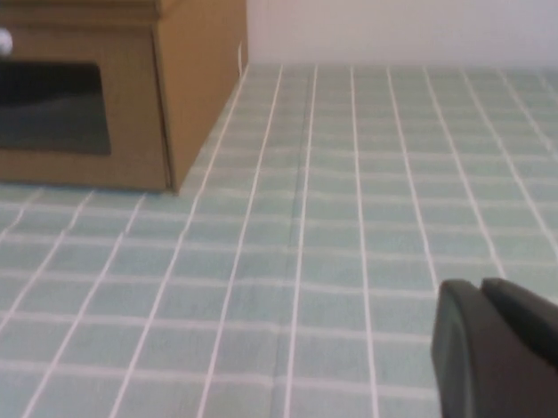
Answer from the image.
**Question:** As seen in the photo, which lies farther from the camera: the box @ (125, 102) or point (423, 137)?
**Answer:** point (423, 137)

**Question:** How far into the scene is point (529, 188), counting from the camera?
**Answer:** about 0.489 m

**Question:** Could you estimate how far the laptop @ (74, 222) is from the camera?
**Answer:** no laptop visible

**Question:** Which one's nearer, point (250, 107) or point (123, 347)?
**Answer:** point (123, 347)

